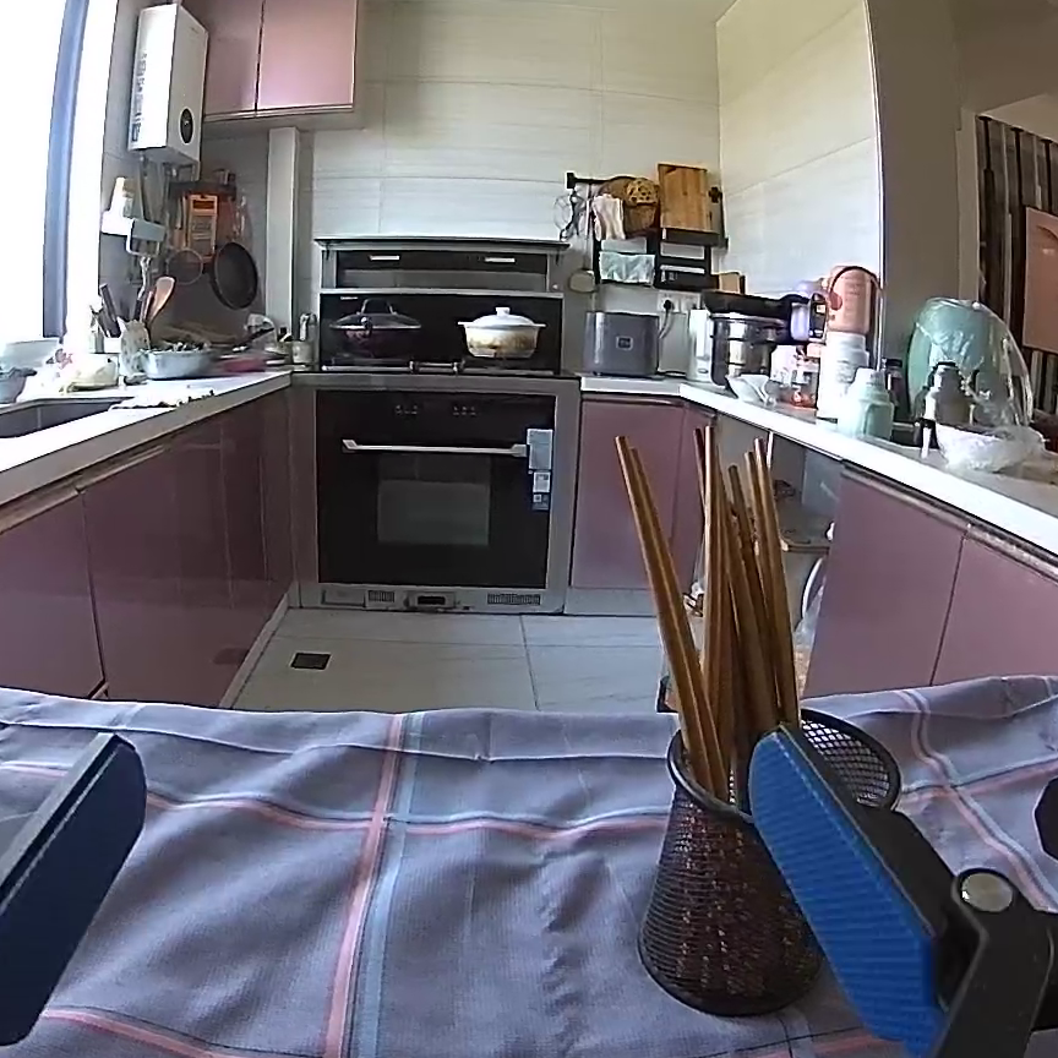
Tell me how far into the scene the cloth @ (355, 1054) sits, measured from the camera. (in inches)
8.4 inches
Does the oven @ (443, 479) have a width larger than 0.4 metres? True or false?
true
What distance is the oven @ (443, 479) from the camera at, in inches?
94.7 inches
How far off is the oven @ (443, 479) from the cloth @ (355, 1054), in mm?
2216 millimetres
